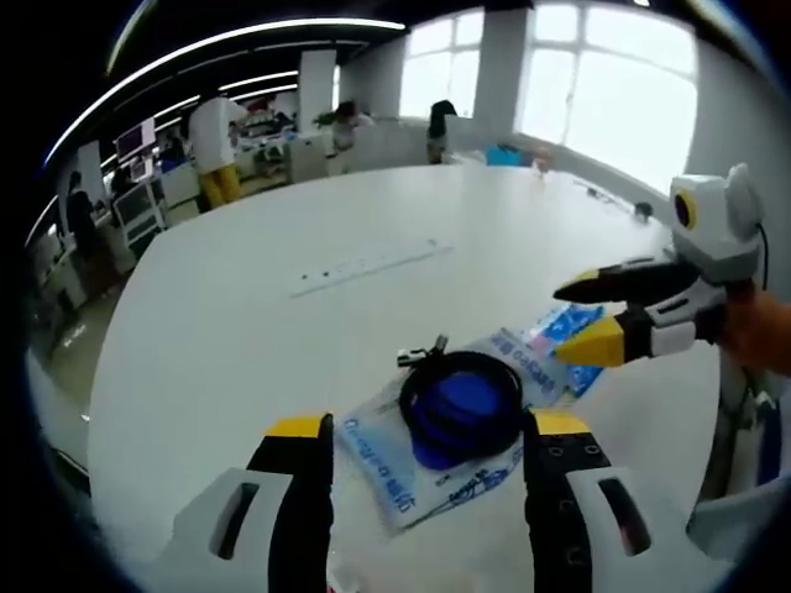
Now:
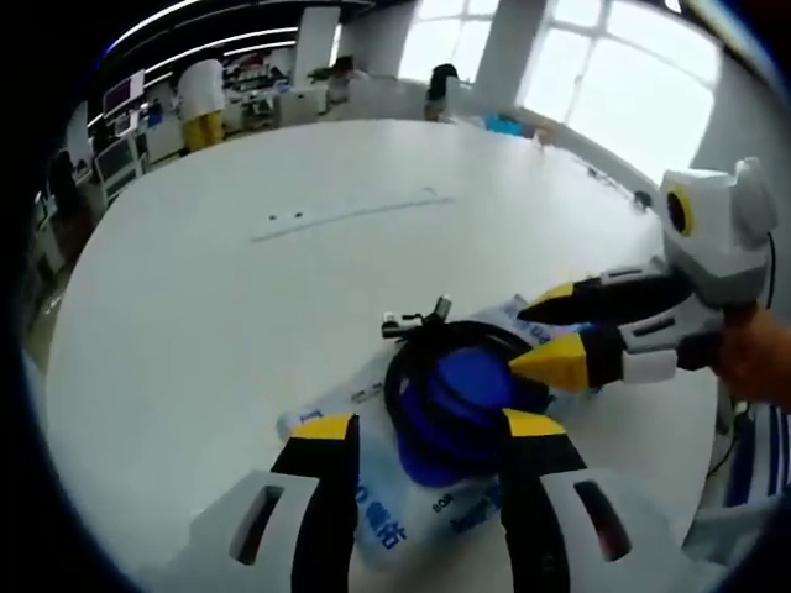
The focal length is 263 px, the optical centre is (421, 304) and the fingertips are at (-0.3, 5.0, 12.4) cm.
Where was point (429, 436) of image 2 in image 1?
[432, 432]
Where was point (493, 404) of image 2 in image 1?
[486, 412]
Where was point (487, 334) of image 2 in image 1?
[476, 359]
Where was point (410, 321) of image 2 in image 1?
[417, 354]
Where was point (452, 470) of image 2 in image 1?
[450, 457]
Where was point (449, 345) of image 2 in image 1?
[448, 370]
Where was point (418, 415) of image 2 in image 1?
[425, 420]
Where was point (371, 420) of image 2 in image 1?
[391, 424]
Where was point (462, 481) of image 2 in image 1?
[458, 465]
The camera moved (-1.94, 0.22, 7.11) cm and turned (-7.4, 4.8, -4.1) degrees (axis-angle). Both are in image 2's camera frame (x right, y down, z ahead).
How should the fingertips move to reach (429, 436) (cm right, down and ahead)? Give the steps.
Match in image 1: (432, 432)
Lens distortion: small
Corrected for the turn = (432, 432) rotated by (7.4, -4.8, 4.1) degrees = (402, 392)
Shift in y = 392 − 436 = -44 px
Pixels from centre = 392 − 304 = 88 px
Depth = (focal length × move down − pixels from centre × move ahead) ÷ shift = (263 × 0.22 − 88 × 7.11) ÷ (-44) = (57.86 − 625.68) ÷ (-44) = -567.82 ÷ (-44) = 12.9 cm
Right of the camera ≈ 0.5 cm
Down from the camera ≈ 7.1 cm
Offset = (right, down, depth) − fingertips = (0.5, 7.1, 12.9) − (-0.3, 5.0, 12.4) = (0.8, 2.1, 0.5) cm
Between the fingers? no
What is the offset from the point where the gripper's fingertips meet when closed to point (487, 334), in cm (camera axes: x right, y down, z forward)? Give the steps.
Match in image 1: (476, 359)
Lens distortion: small
Corrected for the turn = (476, 359) rotated by (7.4, -4.8, 4.1) degrees = (450, 327)
Shift in x = 450 − 487 = -37 px
Pixels from centre = 450 − 421 = 29 px
Depth = (focal length × move right − pixels from centre × move ahead) ÷ shift = (263 × (-1.94) − 29 × 7.11) ÷ (-37) = (-510.22 − 206.19) ÷ (-37) = -716.41 ÷ (-37) = 19.4 cm
Right of the camera = (x − centre x) × depth ÷ focal length = (487 − 421) × 19.4 ÷ 263 = 4.9 cm
Down from the camera = (y − centre y) × depth ÷ focal length = (334 − 304) × 19.4 ÷ 263 = 2.2 cm
Offset = (right, down, depth) − fingertips = (4.9, 2.2, 19.4) − (-0.3, 5.0, 12.4) = (5.2, -2.8, 7.0) cm
Between the fingers? no
